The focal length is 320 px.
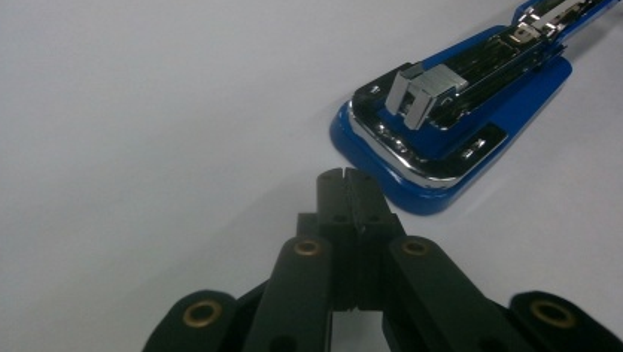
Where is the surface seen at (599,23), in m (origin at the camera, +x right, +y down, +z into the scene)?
(0.192, -0.102, 0.214)

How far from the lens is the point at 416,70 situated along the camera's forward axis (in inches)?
4.24

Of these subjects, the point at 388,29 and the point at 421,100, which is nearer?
the point at 421,100

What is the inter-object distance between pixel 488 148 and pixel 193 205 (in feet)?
0.37

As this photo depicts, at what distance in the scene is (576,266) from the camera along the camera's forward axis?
11.6 centimetres

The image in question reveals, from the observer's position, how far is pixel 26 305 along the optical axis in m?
0.09

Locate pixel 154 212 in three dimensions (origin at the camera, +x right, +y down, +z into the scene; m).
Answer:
(-0.055, 0.013, 0.113)

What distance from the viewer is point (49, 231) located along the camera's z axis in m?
0.11

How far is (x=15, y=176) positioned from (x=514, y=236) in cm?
18.4

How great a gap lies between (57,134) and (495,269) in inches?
6.79

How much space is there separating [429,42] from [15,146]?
0.20 metres

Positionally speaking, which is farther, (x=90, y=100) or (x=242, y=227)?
(x=90, y=100)

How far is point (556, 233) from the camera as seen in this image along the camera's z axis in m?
0.12

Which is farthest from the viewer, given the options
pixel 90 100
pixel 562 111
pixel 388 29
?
pixel 388 29

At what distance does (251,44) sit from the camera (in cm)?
16.8

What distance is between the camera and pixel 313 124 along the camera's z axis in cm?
14.2

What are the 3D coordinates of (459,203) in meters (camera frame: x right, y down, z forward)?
(0.058, 0.011, 0.127)

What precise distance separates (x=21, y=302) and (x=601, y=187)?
0.710 feet

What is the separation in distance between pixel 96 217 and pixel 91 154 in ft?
0.09

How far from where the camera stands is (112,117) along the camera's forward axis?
5.26 inches

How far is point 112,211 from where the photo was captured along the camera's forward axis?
112mm

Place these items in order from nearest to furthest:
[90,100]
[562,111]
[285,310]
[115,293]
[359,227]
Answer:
[285,310]
[359,227]
[115,293]
[90,100]
[562,111]

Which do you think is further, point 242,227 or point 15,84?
point 15,84
